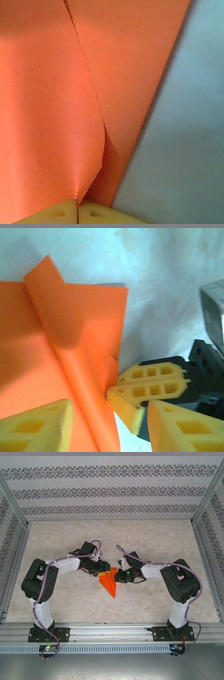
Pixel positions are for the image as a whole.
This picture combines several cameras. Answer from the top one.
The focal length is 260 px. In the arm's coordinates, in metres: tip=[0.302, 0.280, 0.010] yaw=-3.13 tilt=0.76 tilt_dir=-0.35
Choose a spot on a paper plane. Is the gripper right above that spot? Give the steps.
Paper plane: pixel (29, 107)
Where the gripper would land: (80, 211)
Error right in the picture ≈ -0.022 m
Error up in the picture ≈ 0.037 m
Picture right, in the arm's axes = (cos(yaw), sin(yaw)) = (cos(-3.13), sin(-3.13)) = (-1.000, -0.012)
Picture up, in the arm's axes = (-sin(yaw), cos(yaw)) = (0.012, -1.000)
Move = error right × picture right + error up × picture up = -0.022 × (-1.000, -0.012) + 0.037 × (0.012, -1.000) = (0.022, -0.037) m
Target = tip + move = (0.302, 0.280) + (0.022, -0.037) = (0.324, 0.243) m
Distance to move = √(0.022² + (-0.037)²) = 0.043 m
Lined up (within 0.02 m)? 0.043 ≥ 0.02, so no
